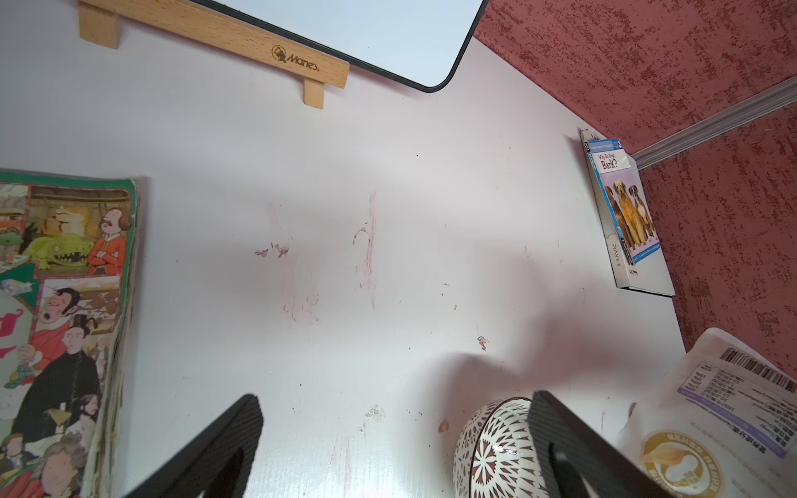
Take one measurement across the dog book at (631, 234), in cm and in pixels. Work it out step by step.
Actual size ≈ 28.9 cm
Edge pixels: (608, 139), (645, 291)
Size in pixels = sqrt((645 - 608)^2 + (291 - 139)^2) = 156 px
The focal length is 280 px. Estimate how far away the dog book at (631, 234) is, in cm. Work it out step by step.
Distance = focal length * actual size / size in pixels = 280 * 28.9 / 156 = 51.9 cm
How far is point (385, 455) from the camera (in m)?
0.230
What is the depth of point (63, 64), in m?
0.193
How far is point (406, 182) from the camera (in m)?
0.318
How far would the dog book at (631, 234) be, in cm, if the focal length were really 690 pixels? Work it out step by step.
Distance = focal length * actual size / size in pixels = 690 * 28.9 / 156 = 127.8 cm
